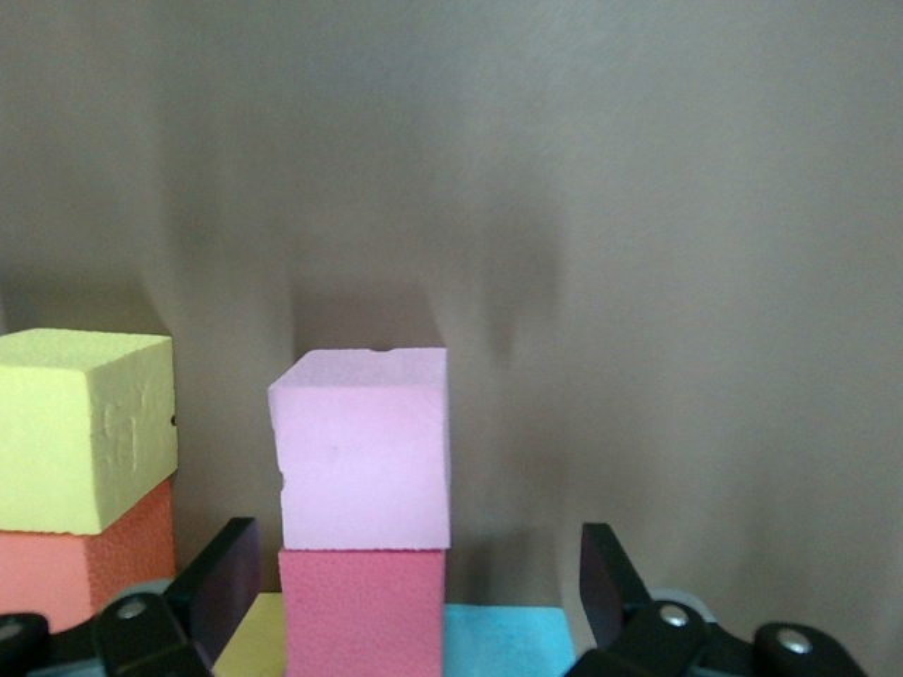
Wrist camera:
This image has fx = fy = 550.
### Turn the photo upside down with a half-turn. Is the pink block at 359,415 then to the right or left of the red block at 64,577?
left

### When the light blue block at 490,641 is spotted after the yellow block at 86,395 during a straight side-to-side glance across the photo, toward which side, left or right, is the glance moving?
right

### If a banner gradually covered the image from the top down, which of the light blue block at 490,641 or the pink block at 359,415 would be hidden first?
the pink block

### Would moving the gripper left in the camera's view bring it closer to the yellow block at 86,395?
yes

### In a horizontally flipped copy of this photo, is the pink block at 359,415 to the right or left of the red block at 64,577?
left

